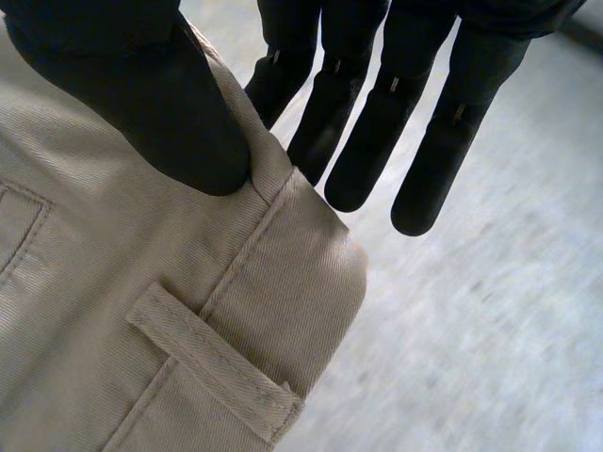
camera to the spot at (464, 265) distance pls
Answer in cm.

65.0

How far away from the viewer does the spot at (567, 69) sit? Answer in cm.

101.6

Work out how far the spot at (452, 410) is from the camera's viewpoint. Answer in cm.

52.6

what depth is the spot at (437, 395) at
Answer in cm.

53.2

